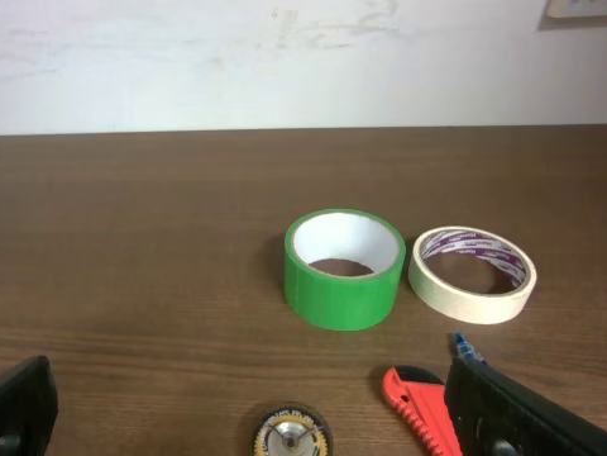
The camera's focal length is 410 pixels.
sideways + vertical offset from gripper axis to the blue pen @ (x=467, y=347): right by 5.7 inches; down by 4.7 inches
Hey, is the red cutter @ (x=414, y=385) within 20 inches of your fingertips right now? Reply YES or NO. YES
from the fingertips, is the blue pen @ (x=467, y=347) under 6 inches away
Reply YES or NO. NO
